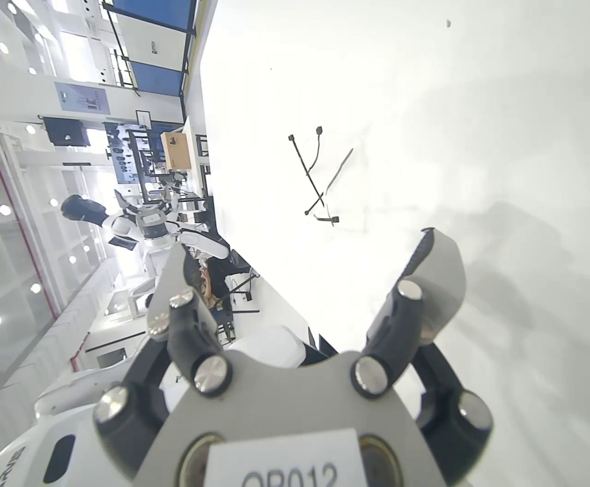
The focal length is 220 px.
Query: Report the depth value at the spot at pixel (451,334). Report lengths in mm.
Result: 139 mm
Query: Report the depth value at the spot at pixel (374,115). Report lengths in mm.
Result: 165 mm
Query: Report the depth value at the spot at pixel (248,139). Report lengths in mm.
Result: 407 mm
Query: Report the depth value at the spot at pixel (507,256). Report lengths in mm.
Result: 109 mm
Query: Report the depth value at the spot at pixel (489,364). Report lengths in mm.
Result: 123 mm
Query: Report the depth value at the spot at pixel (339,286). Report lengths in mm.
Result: 235 mm
